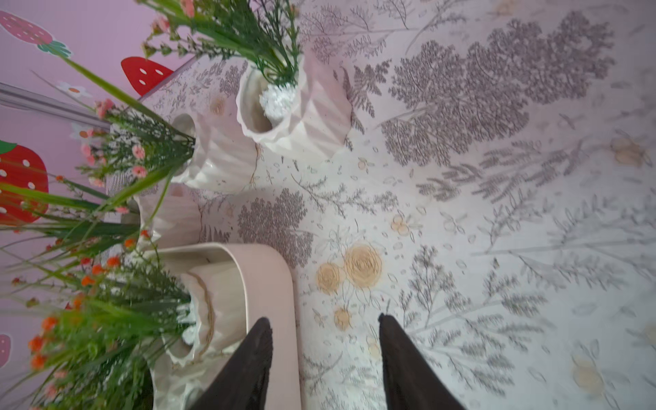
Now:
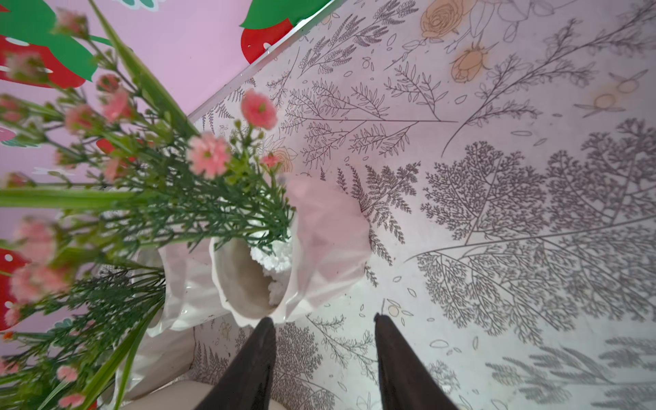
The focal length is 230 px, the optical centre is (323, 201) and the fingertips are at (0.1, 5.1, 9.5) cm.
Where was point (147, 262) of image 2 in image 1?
[181, 128]
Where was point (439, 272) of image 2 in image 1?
[394, 132]
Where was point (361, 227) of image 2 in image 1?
[346, 109]
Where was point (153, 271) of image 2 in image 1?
[184, 137]
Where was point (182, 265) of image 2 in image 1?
[209, 130]
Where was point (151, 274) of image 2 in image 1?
[183, 138]
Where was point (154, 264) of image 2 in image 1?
[186, 131]
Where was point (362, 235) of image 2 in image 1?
[346, 115]
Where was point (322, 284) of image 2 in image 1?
[316, 115]
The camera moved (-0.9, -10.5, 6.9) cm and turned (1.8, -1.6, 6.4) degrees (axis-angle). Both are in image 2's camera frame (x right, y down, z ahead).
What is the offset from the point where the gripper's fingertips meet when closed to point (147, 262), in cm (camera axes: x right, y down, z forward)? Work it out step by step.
In image 1: (181, 128)
Lens distortion: small, but non-square pixels can throw off triangulation
Depth ≈ 21.3 cm
Right of the camera ≈ -16.3 cm
Down from the camera ≈ 5.3 cm
Offset = (right, down, depth) - fingertips = (-16.3, 5.3, 21.3) - (0.1, 5.1, 9.5) = (-16.4, 0.2, 11.8) cm
Would closing now pinch that exact spot? no
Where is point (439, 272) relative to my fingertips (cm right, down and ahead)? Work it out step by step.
In image 1: (394, 132)
Lens distortion: small, but non-square pixels can throw off triangulation
Depth ≈ 15.1 cm
Right of the camera ≈ 7.6 cm
Down from the camera ≈ 4.4 cm
Offset = (right, down, depth) - fingertips = (7.6, 4.4, 15.1) - (0.1, 5.1, 9.5) = (7.5, -0.7, 5.6) cm
Would closing now pinch that exact spot? no
